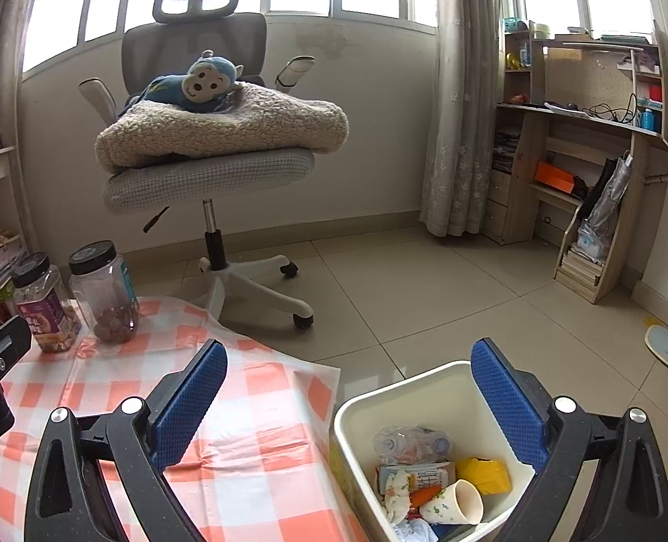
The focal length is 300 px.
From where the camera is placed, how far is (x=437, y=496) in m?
0.334

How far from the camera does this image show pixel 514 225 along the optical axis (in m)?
1.342

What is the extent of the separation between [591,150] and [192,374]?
1.611m

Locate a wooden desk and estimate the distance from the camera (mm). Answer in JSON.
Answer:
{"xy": [589, 160], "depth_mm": 951}

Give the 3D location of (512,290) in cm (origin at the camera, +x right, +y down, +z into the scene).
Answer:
(68.0, 8.1, 100.8)

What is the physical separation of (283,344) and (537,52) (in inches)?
75.60

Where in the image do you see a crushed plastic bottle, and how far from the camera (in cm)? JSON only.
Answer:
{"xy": [409, 444], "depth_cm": 37.9}

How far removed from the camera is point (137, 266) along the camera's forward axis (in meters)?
1.213

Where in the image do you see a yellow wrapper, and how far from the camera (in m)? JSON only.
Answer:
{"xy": [488, 471], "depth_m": 0.326}

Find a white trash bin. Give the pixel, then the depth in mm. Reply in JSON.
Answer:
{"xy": [365, 409], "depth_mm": 345}

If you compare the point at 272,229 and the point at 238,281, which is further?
the point at 272,229

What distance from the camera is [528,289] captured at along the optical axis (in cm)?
101.1

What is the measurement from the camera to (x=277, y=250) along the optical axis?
4.460ft

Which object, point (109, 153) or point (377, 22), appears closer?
point (109, 153)

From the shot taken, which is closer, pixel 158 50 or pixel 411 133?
pixel 158 50

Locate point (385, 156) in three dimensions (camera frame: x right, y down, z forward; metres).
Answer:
(0.245, -0.558, 1.379)

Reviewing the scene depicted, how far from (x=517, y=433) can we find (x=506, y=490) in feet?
1.310

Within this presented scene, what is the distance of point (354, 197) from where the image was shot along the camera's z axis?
1.435m

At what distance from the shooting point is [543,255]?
1.263 metres

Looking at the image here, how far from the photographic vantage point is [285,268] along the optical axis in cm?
112.1

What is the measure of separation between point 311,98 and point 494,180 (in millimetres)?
959

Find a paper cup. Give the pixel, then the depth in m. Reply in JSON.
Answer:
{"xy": [452, 507], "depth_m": 0.299}
